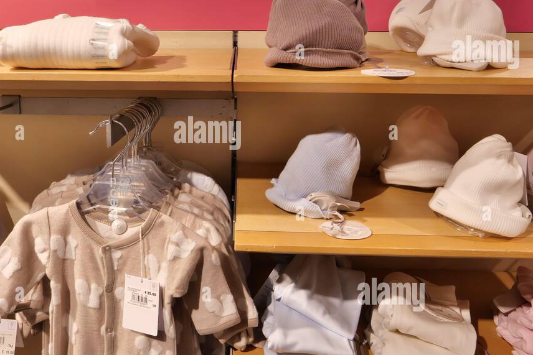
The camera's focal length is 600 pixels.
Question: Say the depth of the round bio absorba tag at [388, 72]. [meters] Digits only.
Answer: 0.752

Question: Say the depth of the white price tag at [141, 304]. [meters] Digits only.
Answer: 0.843

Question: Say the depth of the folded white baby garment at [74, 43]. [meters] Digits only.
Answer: 0.759

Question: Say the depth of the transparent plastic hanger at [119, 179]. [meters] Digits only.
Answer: 0.858

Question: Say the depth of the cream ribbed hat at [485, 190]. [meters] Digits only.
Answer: 0.794

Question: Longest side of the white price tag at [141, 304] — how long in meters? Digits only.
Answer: 0.080

